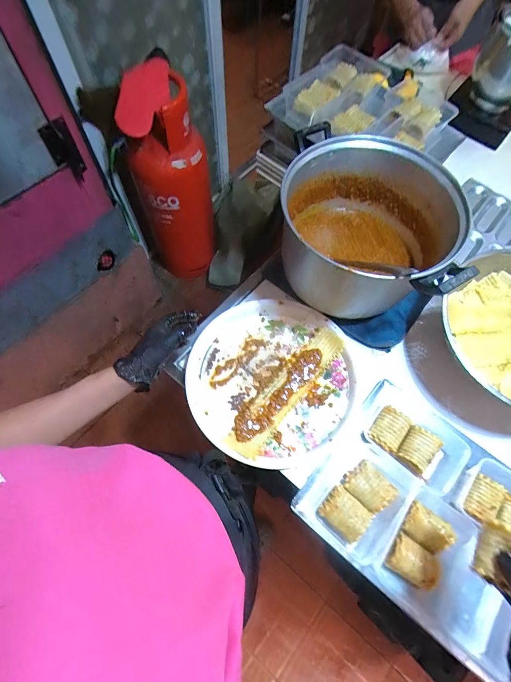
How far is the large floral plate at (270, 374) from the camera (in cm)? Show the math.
Edges: (184, 384), (356, 384)
Real span ~ 35.7 cm
Span in the image = 356 - 184 = 172 px
Focal length ~ 310 px
Depth = focal length * real span / span in the image = 310 * 35.7 / 172 = 64.3 cm
